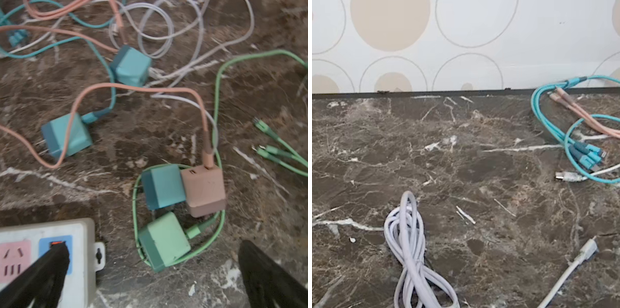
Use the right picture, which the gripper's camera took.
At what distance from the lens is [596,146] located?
1.508 ft

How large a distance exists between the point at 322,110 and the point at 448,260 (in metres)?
0.27

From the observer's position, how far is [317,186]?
1.210ft

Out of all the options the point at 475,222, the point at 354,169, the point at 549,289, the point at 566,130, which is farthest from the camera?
the point at 566,130

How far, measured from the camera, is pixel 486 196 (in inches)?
15.32

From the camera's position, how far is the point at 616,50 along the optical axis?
550mm

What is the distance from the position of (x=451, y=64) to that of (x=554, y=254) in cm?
29.1

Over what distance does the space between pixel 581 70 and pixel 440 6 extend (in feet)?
0.74

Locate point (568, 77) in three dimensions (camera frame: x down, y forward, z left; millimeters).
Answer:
(-102, 565, -140)

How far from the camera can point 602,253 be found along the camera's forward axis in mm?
360

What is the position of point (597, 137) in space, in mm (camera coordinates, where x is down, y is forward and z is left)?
(-17, 468, -150)

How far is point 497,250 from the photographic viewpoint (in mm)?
347

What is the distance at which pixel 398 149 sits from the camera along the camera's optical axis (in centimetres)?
42.2

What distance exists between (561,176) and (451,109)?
0.16 meters

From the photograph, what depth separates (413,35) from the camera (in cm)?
48.6

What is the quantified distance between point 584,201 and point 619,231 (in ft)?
0.13

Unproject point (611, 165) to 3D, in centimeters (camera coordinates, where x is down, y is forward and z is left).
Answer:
(1.4, 43.9, -15.5)

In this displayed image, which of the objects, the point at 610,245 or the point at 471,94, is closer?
the point at 610,245

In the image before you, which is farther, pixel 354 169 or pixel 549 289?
pixel 354 169

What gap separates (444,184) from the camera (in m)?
0.39

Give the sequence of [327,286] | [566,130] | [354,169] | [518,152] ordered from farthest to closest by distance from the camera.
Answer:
[566,130], [518,152], [354,169], [327,286]

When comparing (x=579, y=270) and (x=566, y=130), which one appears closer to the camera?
(x=579, y=270)

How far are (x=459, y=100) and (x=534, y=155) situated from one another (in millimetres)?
128
